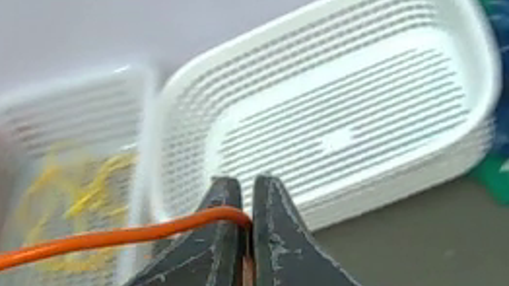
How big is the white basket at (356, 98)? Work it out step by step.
True size: about 35.6 cm
Edges: (149, 183), (494, 45)
Size in the image = sqrt((494 - 149)^2 + (183 - 45)^2) = 372 px
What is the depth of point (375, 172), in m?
0.649
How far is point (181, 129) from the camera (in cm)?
84.4
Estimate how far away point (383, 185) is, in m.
0.677
